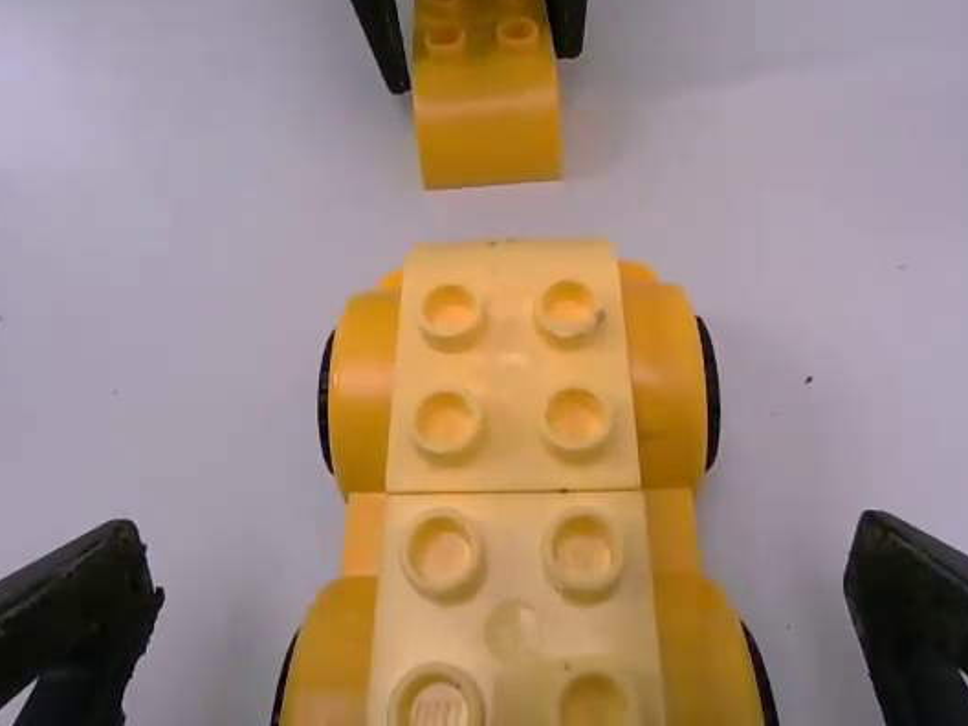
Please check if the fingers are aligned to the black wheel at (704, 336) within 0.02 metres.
nope

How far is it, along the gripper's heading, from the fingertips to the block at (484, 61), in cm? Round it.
For the fingertips to be even with the block at (484, 61), the arm must advance 9 centimetres.

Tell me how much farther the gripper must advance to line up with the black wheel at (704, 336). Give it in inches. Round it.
In the pointing direction, the distance still to close between the jaws and the black wheel at (704, 336) is 1 inch.

